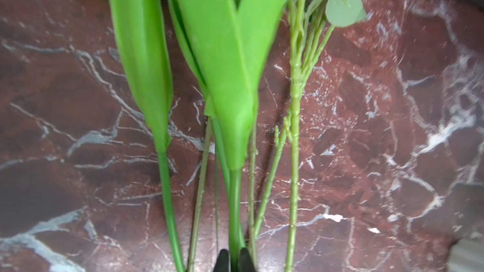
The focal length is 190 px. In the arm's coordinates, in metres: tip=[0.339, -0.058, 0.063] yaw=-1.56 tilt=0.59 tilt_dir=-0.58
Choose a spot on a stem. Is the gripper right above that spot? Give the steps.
Stem: pixel (163, 160)
Going straight down, the gripper lands at: (233, 256)
Offset right in the image ≈ -0.032 m
Offset up in the image ≈ 0.043 m
Image right, in the arm's axes = (cos(yaw), sin(yaw)) = (cos(-1.56), sin(-1.56)) = (0.011, -1.000)
Image up, in the arm's axes = (-sin(yaw), cos(yaw)) = (1.000, 0.011)
Move = offset right × image right + offset up × image up = -0.032 × (0.011, -1.000) + 0.043 × (1.000, 0.011) = (0.043, 0.032) m
Target = tip + move = (0.339, -0.058) + (0.043, 0.032) = (0.382, -0.026) m
Length of the move = √(0.043² + 0.032²) = 0.054 m
Lined up (within 0.02 m)? 0.054 ≥ 0.02, so no
